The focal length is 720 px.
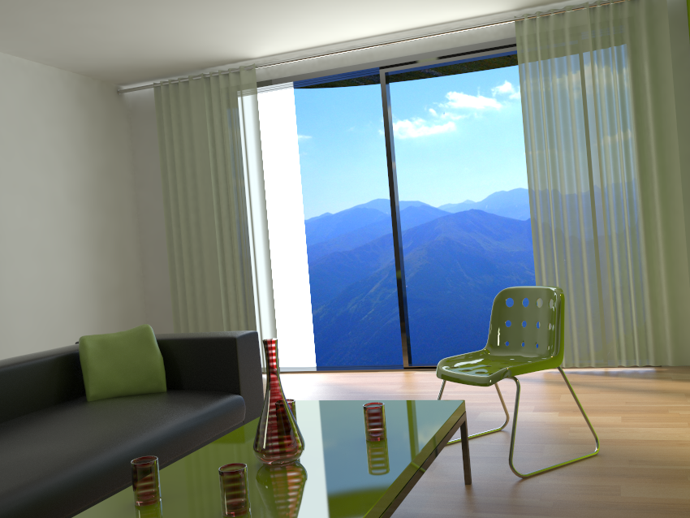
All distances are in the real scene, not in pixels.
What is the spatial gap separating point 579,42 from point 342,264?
286 inches

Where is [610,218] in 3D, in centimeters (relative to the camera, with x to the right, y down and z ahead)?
(188, -28, 506)

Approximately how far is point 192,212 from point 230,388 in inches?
114

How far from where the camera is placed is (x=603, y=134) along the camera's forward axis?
16.6 feet

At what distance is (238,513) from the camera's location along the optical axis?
1.88 m

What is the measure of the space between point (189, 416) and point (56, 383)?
784mm

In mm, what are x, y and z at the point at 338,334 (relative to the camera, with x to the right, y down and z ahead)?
(-114, 1242, 11935)

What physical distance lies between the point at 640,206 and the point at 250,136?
3.09m

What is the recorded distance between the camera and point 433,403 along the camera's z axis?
3.00m

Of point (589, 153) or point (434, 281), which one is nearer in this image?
point (589, 153)

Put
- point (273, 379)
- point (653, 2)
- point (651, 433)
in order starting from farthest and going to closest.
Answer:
point (653, 2)
point (651, 433)
point (273, 379)

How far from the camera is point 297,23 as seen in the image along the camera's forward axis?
5109 mm

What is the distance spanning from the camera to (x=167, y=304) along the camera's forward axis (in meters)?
6.51

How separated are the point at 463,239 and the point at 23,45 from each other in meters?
7.94

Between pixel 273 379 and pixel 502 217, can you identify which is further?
pixel 502 217

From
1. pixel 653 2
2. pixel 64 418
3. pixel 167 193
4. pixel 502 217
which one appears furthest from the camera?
pixel 502 217

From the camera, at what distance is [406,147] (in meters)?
11.9

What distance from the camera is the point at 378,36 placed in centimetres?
557

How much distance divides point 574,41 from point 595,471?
322 centimetres

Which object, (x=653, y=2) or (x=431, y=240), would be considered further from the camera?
(x=431, y=240)

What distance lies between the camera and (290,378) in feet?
19.1

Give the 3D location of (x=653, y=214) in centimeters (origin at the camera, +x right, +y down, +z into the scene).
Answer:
(214, -31, 496)

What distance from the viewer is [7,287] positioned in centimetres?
515
